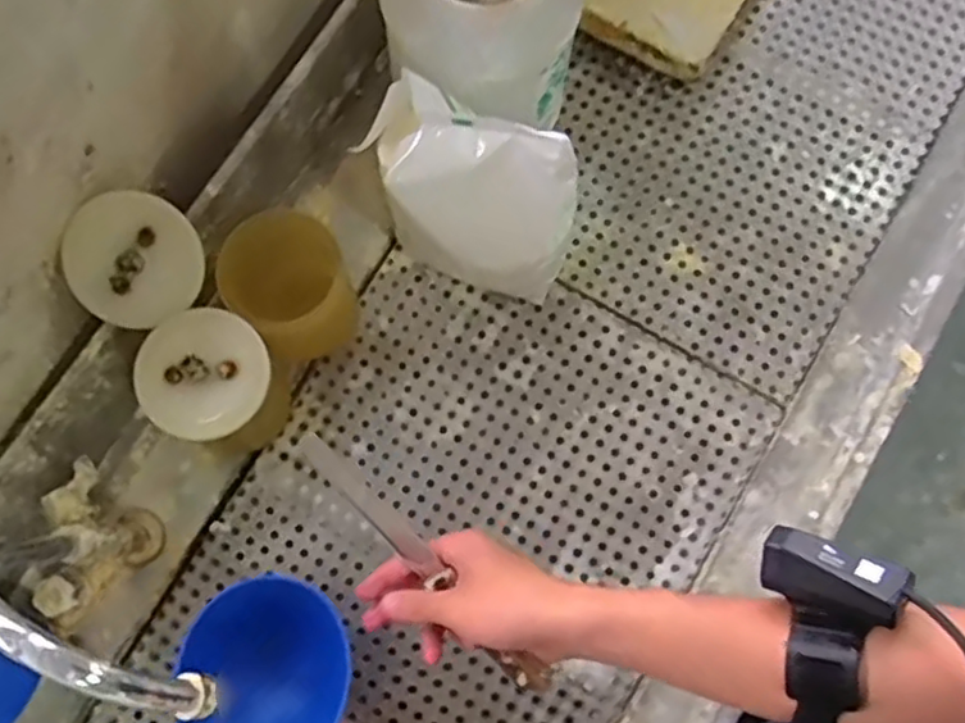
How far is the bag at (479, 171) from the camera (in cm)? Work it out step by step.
Opposite edges: (352, 149), (570, 239)
True span ≈ 18.0 cm
Apparent span = sqrt((570 - 352)^2 + (239 - 149)^2) = 236 px
Focal length ≈ 810 px
Distance = focal length * true span / apparent span = 810 * 18.0 / 236 = 61.8 cm
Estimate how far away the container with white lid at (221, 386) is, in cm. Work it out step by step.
Opposite edges: (133, 387), (289, 387)
True span ≈ 12.9 cm
Apparent span = 289 - 133 = 156 px
Distance = focal length * true span / apparent span = 810 * 12.9 / 156 = 67.0 cm
